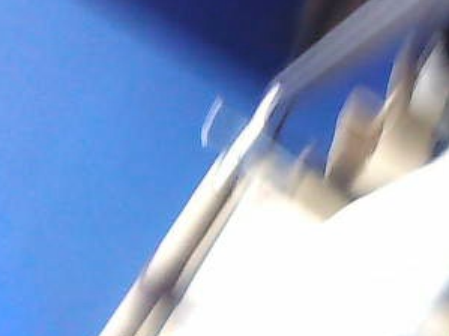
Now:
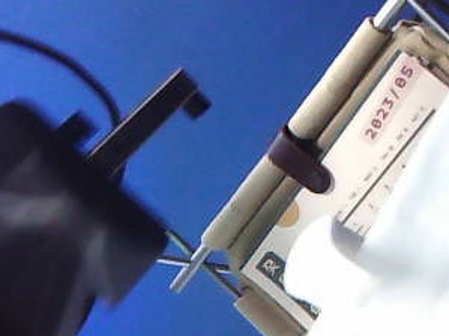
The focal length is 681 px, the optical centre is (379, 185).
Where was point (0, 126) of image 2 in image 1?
moved
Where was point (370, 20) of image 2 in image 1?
[223, 157]
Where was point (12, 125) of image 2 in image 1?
moved
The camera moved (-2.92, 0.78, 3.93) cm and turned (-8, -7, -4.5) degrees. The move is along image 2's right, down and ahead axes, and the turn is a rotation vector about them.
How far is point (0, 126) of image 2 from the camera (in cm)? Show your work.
In image 1: it moved, so can't triangulate
Depth ≈ 19.0 cm
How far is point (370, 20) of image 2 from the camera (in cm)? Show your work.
In image 1: (223, 157)
Lens distortion: small
Corrected for the turn = (223, 157) rotated by (8, 7, 4.5) degrees = (313, 53)
Shift in x = 313 - 370 = -57 px
Pixels from centre = 313 - 379 = -66 px
Depth = (focal length · move right - pixels from centre · move ahead) / shift = (681 · (-2.92) - (-66) · 3.93) / (-57) = (-1988.52 - (-259.38)) / (-57) = -1729.14 / (-57) = 30.3 cm
